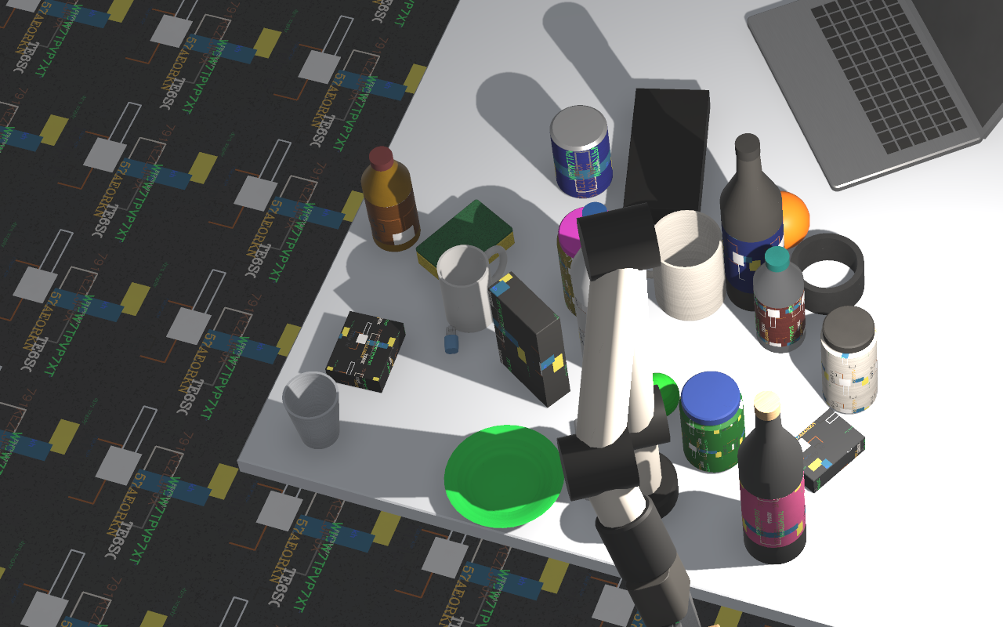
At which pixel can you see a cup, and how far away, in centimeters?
[313,408], 432.1 centimeters

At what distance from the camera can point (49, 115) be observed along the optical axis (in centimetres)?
570.2

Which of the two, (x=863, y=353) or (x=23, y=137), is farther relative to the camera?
(x=23, y=137)

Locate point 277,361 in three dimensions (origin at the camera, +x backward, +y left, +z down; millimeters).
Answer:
(-5381, 349, 75)

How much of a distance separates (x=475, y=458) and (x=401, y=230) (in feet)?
1.12

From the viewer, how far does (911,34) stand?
15.013 ft

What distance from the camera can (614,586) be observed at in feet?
16.72

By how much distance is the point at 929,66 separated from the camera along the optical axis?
4543 millimetres

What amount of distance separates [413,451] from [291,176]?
1365 mm

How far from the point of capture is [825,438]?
4.21 metres

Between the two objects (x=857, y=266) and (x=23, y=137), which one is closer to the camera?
(x=857, y=266)

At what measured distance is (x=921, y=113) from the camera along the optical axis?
14.762 ft

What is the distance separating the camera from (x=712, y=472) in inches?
166.48

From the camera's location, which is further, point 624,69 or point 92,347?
point 92,347

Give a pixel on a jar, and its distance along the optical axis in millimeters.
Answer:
(849, 359), 4160 millimeters

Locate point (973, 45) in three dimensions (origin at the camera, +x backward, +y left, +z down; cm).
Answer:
(-449.1, -61.2, -34.7)

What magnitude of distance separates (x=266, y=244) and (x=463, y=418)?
1.26 metres

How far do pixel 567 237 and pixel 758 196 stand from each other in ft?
0.82

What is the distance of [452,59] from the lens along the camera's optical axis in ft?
15.23
